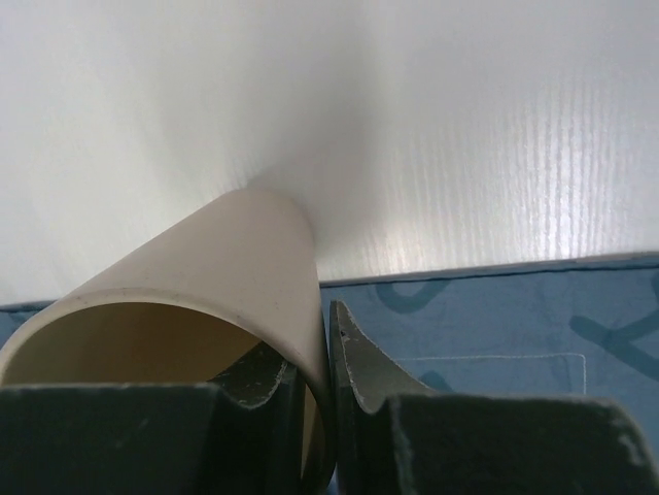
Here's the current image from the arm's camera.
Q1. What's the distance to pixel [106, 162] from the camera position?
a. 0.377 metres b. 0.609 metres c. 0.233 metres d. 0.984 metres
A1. c. 0.233 metres

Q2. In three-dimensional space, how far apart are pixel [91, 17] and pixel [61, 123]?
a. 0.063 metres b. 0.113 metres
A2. a. 0.063 metres

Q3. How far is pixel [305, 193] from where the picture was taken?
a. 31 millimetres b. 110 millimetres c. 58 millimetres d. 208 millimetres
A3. d. 208 millimetres

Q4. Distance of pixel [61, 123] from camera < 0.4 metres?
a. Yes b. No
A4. a. Yes

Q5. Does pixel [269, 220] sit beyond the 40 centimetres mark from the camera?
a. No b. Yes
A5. a. No

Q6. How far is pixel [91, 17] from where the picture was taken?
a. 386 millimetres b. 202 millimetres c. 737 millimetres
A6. b. 202 millimetres

